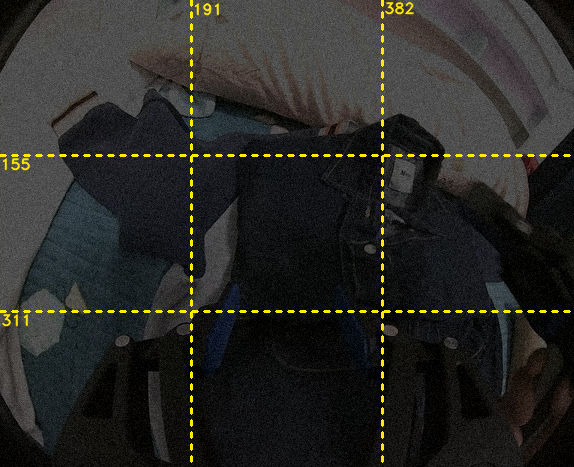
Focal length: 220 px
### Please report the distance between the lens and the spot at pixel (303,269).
Approx. 19.7 cm.

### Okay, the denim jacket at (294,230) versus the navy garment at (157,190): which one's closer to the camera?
The navy garment.

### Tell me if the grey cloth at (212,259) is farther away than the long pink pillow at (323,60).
Nope.

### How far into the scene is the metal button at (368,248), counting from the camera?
Approx. 22.1 cm.

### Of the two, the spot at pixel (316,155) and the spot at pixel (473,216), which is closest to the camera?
The spot at pixel (316,155).

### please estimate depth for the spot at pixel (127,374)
Approx. 4.4 cm.

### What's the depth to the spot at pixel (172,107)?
Approx. 18.2 cm.

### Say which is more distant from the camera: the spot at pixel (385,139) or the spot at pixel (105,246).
The spot at pixel (385,139).

